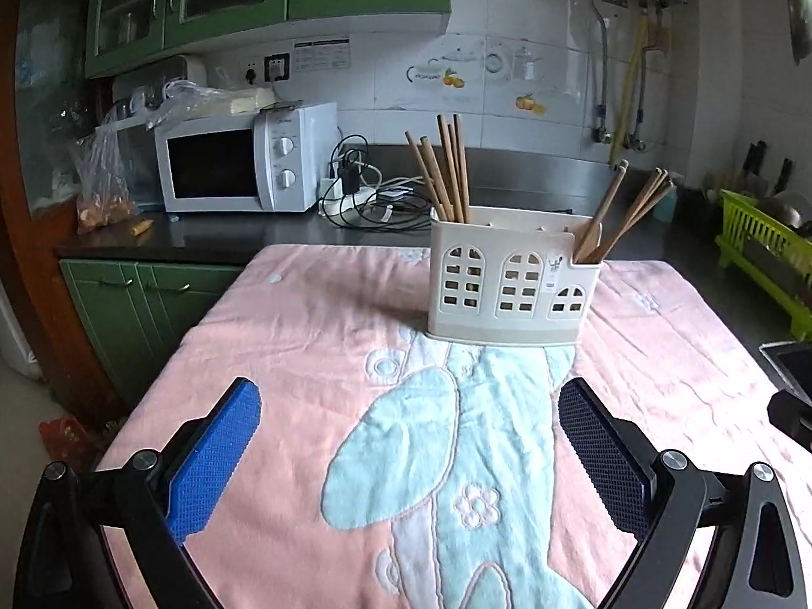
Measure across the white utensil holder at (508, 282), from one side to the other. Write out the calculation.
Real size ≈ 15.8 cm
Edges: (512, 345), (517, 209)
Size in the image = √((517 − 512)² + (345 − 209)²) = 136 px
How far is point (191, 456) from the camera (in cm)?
6.7
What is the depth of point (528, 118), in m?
1.030
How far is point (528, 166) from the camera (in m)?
1.087
